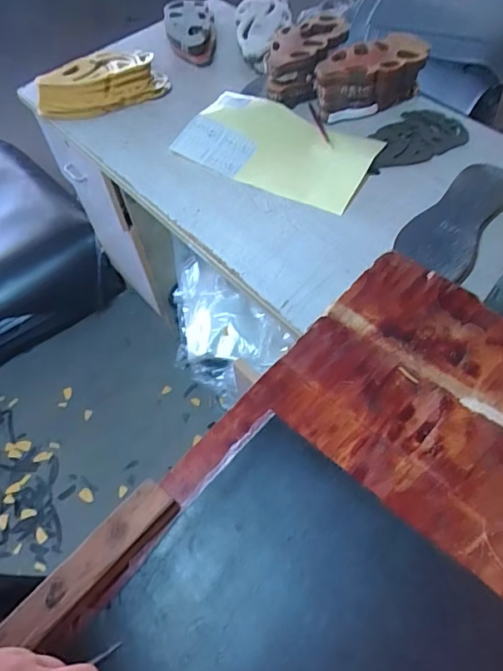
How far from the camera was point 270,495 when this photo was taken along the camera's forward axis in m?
0.418

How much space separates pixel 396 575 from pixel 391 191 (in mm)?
610

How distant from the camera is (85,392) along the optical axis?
1.533 metres

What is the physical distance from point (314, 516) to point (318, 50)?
847mm

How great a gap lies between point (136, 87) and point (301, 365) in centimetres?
79.2

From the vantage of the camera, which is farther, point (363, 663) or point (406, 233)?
point (406, 233)

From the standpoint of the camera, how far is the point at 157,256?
1.285 meters

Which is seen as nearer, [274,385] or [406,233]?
[274,385]

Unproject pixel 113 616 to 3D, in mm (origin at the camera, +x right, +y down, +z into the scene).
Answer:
(-109, 222, 374)

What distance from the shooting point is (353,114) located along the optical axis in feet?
2.962

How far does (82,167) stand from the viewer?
3.469 ft

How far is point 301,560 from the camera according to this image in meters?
0.385

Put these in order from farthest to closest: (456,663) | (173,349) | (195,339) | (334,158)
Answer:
1. (173,349)
2. (195,339)
3. (334,158)
4. (456,663)

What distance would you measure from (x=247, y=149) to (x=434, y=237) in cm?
37.9

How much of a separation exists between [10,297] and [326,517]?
1375 mm

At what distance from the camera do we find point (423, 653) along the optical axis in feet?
1.141

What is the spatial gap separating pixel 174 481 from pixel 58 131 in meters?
0.900

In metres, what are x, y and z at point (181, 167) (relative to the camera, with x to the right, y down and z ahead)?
(-0.131, -0.316, 0.889)

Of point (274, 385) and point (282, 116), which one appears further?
point (282, 116)

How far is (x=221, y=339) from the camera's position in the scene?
1.143 metres

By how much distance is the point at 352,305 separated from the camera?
52.6cm

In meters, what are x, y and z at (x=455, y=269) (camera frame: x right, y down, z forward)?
(0.293, -0.095, 0.676)

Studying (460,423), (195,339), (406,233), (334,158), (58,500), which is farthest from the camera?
(58,500)
